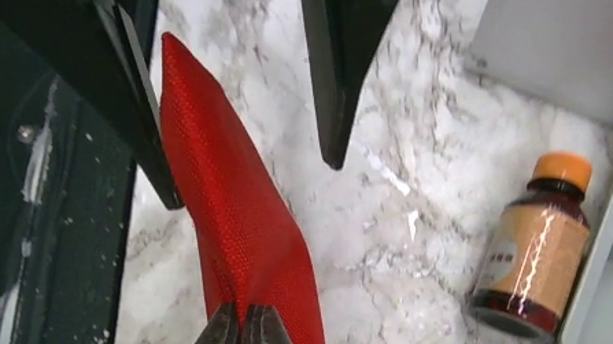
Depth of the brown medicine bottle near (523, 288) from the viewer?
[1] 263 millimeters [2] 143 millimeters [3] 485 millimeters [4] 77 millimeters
[1]
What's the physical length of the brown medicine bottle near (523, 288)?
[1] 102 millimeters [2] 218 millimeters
[1]
